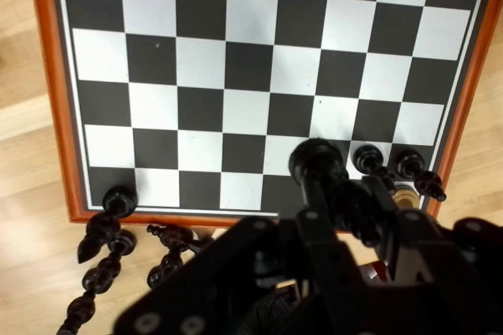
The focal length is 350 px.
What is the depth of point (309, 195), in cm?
14.9
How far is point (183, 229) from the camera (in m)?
0.36
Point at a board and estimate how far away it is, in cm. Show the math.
Pixel: (244, 113)
Edge pixels: (66, 106), (459, 106)
Size in pixels = 459 - 66 = 393 px
Actual size ~ 34.6 cm
Distance = focal length * actual size / size in pixels = 350 * 34.6 / 393 = 30.8 cm
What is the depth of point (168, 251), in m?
0.36
